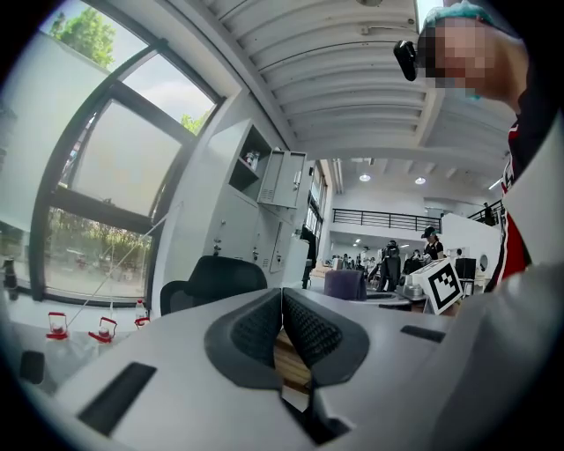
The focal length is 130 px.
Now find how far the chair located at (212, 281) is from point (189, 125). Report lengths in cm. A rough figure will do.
About 143 cm, straight-line.
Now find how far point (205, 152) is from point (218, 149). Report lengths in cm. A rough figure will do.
About 17 cm, straight-line.
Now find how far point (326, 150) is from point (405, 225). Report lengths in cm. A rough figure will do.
About 602 cm, straight-line.
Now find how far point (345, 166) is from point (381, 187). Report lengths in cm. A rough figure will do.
About 190 cm, straight-line.
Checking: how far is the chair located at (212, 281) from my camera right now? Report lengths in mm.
It's about 488 mm away.
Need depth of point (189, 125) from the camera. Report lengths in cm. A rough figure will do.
Somewhere near 96 cm.
